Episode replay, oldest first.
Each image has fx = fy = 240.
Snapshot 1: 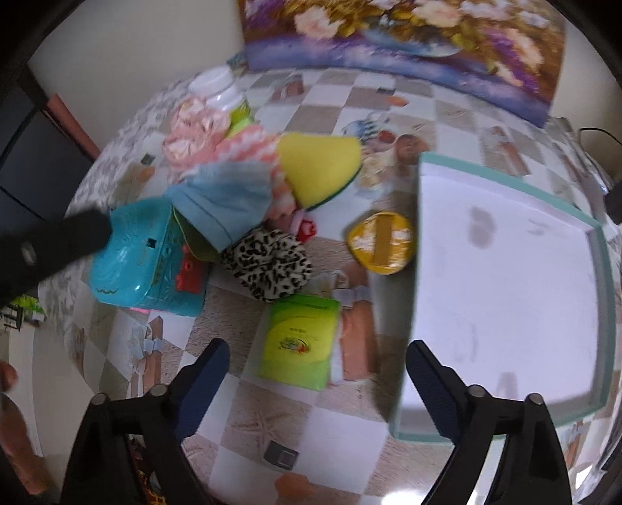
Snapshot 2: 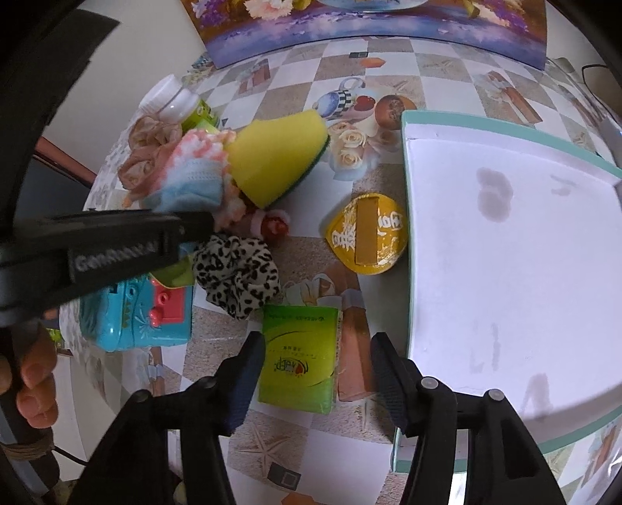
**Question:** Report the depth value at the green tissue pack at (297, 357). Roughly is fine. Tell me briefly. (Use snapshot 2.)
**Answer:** Roughly 147 millimeters.

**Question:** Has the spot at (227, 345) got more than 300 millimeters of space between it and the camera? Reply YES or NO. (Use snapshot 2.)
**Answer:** NO

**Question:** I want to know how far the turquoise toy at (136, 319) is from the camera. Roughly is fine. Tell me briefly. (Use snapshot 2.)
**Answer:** Looks like 125 millimeters.

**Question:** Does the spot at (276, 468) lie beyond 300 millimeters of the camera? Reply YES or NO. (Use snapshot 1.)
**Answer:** NO

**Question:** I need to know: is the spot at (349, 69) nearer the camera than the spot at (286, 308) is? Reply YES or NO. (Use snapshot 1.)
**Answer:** NO

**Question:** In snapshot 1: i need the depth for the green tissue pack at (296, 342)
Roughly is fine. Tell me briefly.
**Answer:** About 154 millimeters.

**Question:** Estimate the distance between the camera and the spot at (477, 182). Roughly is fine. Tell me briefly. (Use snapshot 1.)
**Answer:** Estimated at 188 millimeters.

